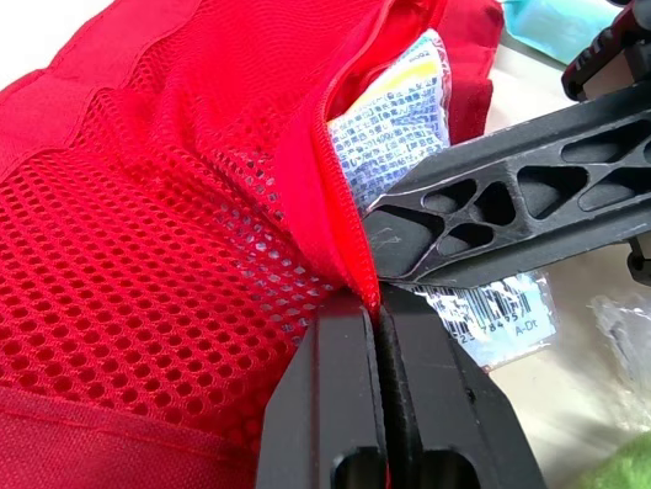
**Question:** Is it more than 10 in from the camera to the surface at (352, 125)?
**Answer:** No.

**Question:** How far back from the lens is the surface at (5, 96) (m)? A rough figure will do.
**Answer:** Estimated at 0.15 m.

